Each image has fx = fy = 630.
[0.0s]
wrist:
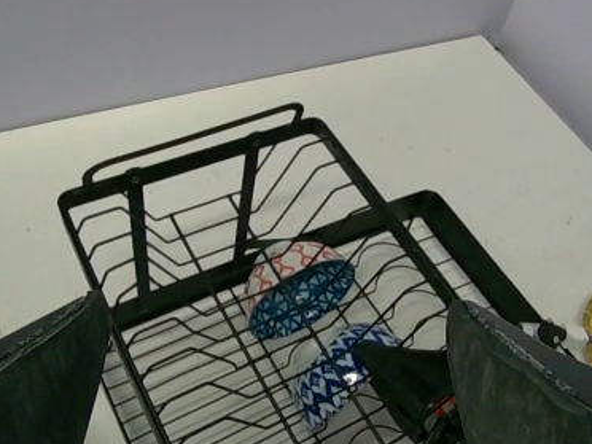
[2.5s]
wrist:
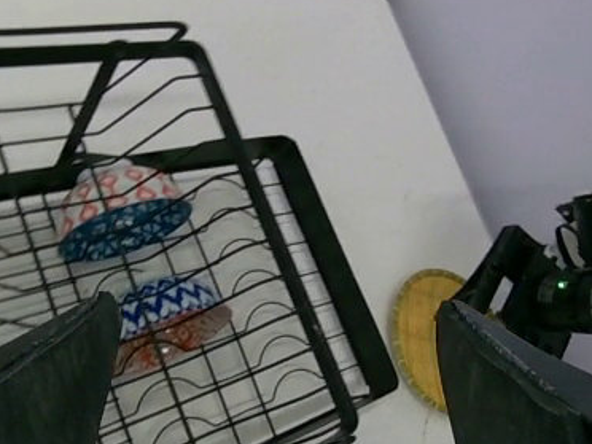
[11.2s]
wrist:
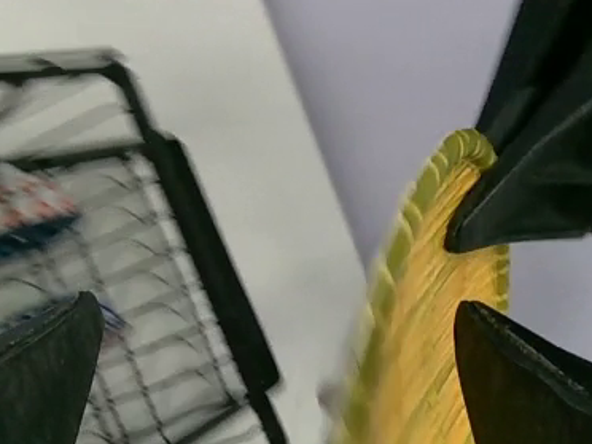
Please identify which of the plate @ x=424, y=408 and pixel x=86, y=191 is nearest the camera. The nearer one is the plate @ x=424, y=408.
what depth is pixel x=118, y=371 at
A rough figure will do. 58 centimetres, roughly.
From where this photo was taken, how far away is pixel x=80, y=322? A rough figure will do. I'd say 14 centimetres.
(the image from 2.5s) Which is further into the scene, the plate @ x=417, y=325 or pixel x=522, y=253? The more distant is the plate @ x=417, y=325.
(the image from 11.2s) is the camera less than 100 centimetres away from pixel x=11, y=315 Yes
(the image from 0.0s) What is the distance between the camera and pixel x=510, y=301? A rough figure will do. Around 65 centimetres.
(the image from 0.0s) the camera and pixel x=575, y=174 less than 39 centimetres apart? No
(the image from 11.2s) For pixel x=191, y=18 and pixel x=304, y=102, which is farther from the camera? Pixel x=304, y=102 is farther.
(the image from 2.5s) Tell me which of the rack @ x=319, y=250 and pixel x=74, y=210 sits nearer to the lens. Pixel x=74, y=210 is in front.
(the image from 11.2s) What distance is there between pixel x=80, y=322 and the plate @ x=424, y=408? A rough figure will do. Best guess: 12 centimetres.
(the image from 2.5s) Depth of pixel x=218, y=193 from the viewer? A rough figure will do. Around 65 centimetres.
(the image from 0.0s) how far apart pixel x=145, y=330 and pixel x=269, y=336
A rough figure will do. That's roughly 12 centimetres.
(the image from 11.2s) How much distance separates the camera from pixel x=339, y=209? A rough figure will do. Depth: 95 centimetres.
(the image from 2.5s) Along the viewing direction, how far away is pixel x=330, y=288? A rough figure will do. Roughly 66 centimetres from the viewpoint.
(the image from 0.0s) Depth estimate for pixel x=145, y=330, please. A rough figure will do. Estimated at 61 centimetres.
